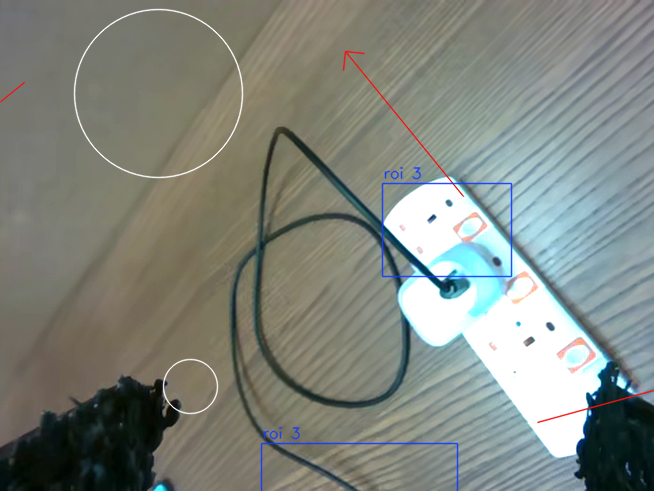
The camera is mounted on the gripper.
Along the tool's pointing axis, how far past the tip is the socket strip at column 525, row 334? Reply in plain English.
Counting only the direction the gripper points, the socket strip at column 525, row 334 is ahead of the jaw tips by 174 mm.
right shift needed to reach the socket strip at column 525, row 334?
Yes.
